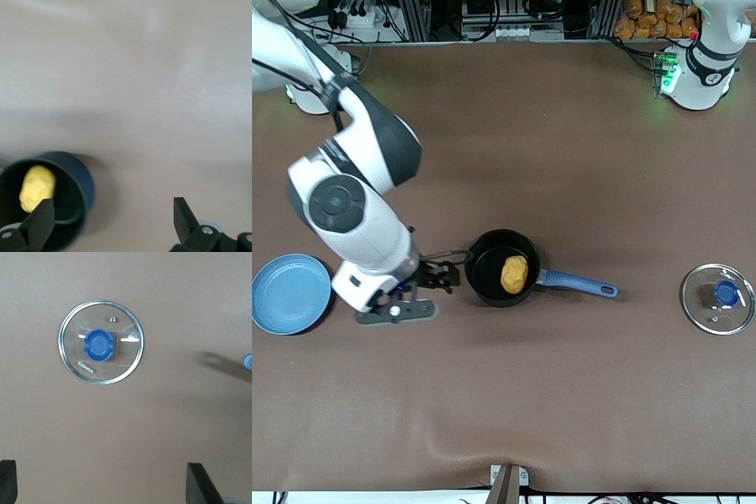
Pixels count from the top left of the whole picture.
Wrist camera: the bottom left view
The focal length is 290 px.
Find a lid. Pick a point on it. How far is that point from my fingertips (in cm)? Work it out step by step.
Where the fingertips would meet: pixel (101, 479), depth ~ 16.4 cm
Lid: pixel (100, 342), depth ~ 54.1 cm
Ahead = object depth - fingertip depth = 54.1 - 16.4 = 37.7 cm
Right of the fingertips ~ -2.5 cm
Down from the fingertips ~ -11.3 cm
Straight-line distance = sqrt(ahead**2 + right**2 + down**2) = sqrt(37.7**2 + (-2.5)**2 + (-11.3)**2) = 39.4 cm
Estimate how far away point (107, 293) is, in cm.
58.2
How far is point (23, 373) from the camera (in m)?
0.61
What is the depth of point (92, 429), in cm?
62.8
